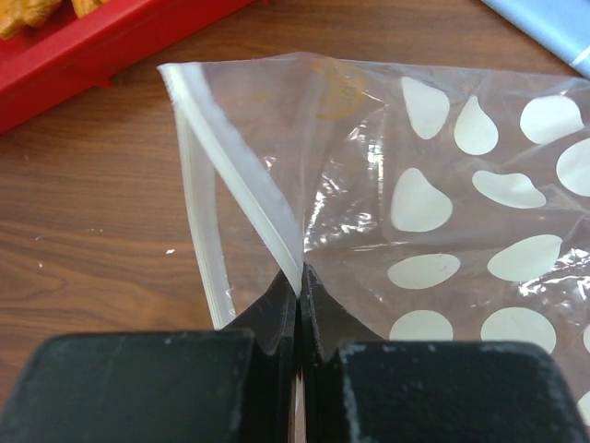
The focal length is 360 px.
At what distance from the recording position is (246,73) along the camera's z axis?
26.9 centimetres

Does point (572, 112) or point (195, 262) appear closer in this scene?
point (572, 112)

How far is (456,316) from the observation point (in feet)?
0.816

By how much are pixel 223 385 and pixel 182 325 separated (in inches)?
12.14

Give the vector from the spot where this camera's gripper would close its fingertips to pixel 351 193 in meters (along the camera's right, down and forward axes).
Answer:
(0.036, -0.042, 0.105)

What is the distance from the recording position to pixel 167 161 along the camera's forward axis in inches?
11.71

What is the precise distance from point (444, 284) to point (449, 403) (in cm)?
23.6

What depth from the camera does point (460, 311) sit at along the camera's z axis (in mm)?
248

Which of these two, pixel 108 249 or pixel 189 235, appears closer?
pixel 189 235

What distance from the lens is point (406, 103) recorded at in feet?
0.784

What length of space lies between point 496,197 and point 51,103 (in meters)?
0.361

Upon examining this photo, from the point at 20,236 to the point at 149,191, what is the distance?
16.3 cm

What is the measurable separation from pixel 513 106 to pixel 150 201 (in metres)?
0.278

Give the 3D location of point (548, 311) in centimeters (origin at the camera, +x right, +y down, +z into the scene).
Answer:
(16.0, 5.5, 23.4)

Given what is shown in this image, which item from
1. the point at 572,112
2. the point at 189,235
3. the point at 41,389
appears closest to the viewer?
the point at 41,389

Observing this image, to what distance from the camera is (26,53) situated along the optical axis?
0.742ft

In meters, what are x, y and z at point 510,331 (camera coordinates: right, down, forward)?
(0.139, 0.070, 0.240)

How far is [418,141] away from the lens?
0.240m

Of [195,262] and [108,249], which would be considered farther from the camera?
[108,249]

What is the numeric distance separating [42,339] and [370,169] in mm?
366

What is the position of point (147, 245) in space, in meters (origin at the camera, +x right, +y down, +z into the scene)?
(-0.134, 0.015, 0.314)

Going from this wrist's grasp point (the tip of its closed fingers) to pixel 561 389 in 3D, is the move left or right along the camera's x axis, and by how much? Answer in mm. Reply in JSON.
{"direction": "right", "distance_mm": 24}

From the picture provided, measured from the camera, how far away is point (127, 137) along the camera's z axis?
305mm

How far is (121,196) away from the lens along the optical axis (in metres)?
0.315

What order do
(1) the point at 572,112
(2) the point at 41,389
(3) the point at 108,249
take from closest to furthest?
(2) the point at 41,389
(1) the point at 572,112
(3) the point at 108,249

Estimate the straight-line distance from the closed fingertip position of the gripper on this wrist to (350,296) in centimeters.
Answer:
12.3

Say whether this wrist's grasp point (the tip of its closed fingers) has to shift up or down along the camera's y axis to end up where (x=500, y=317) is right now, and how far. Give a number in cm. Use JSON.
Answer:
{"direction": "down", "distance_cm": 4.2}
